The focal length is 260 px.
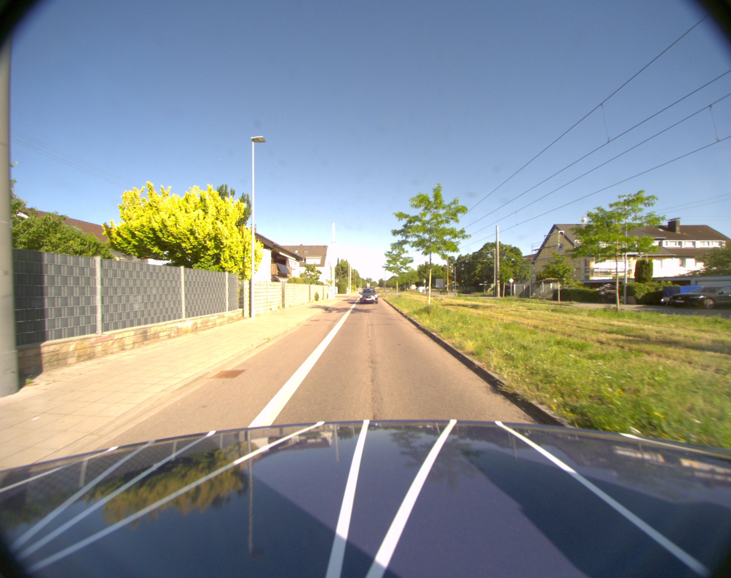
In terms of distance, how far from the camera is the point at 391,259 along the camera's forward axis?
27.1 m

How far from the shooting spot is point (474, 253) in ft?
212

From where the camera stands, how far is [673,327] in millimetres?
9646

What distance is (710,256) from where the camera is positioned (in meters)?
29.5

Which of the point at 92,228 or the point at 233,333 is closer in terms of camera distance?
the point at 233,333

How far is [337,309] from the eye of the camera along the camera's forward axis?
814 inches

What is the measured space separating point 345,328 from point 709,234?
62102mm

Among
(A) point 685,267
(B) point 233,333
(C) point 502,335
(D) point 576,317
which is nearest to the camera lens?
(C) point 502,335

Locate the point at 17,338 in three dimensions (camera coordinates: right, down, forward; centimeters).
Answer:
(-554, 73, 408)

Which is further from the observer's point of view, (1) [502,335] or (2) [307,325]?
(2) [307,325]

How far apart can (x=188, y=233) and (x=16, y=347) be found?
902 centimetres

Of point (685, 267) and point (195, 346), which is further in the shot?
point (685, 267)

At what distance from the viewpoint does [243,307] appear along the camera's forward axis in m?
12.4

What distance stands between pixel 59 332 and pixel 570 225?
54134mm

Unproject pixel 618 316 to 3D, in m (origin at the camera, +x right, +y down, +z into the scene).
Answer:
(12.52, 1.24, 12.80)

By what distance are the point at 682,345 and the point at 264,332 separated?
1245cm

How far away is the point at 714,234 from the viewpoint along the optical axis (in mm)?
39831

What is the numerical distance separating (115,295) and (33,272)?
152 centimetres

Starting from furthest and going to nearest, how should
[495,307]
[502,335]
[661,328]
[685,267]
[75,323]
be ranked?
[685,267] > [495,307] > [661,328] > [502,335] > [75,323]

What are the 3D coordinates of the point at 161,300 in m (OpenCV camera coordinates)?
(-5.81, 0.25, 7.25)

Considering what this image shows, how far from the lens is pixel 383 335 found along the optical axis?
9.55 meters

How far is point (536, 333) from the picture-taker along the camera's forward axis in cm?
911

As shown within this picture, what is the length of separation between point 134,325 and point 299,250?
64268 millimetres
